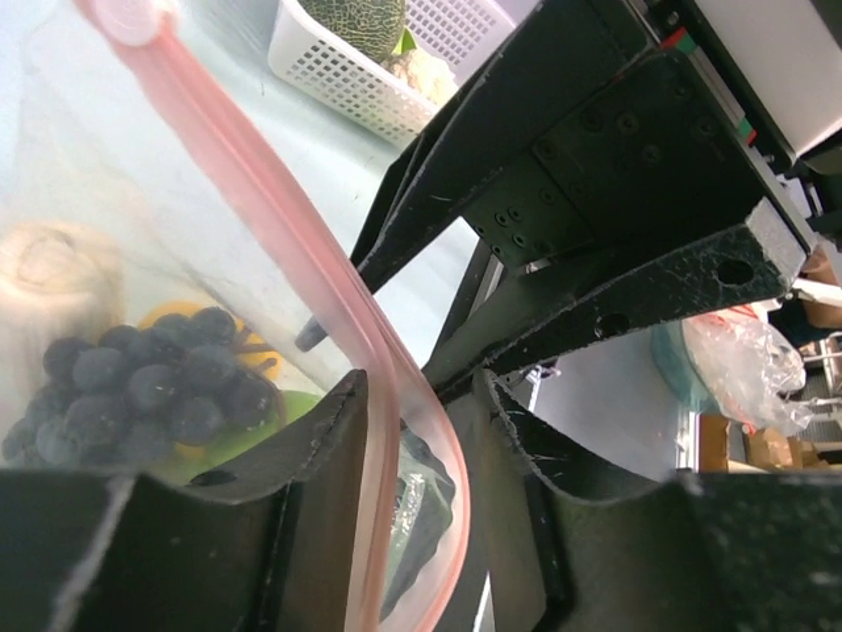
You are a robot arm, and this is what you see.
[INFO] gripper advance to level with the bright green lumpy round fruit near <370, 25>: 42.6 cm.
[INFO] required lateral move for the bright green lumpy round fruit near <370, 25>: Left.
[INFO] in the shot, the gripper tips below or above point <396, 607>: Above.
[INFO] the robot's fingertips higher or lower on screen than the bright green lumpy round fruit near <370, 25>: Lower.
